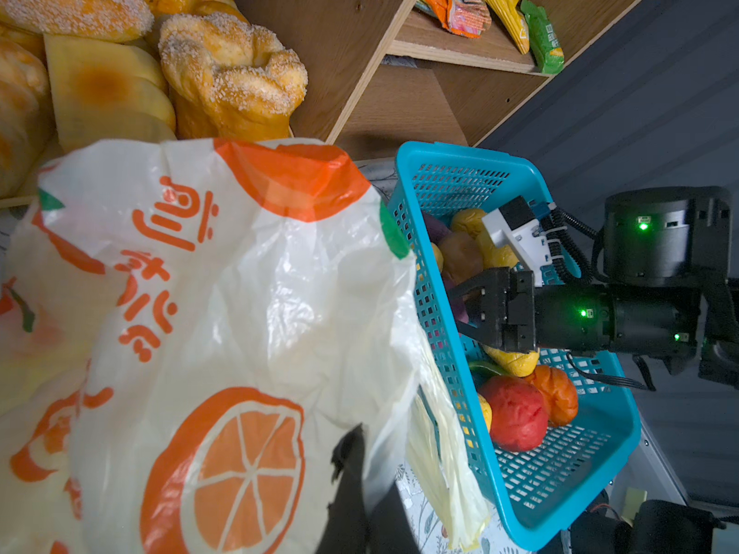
Along the camera's viewing axis, pixel column 435, row 527 is 318mm out.
Straight-line distance, pixel column 263, row 113 to pixel column 474, row 437: 312mm.
Relative to the camera, pixel column 365, row 523 sits at a depth of 63mm.
From the lens, pixel column 538, row 298 is about 281mm away.
Pixel column 85, row 117 and pixel column 365, row 523 are 306mm apart.
From pixel column 643, row 262 to pixel column 538, row 298 it is 77mm.
The camera's distance to pixel column 643, row 262 comes out to 223mm.
The distance from the camera to pixel column 85, row 117 is 224mm.
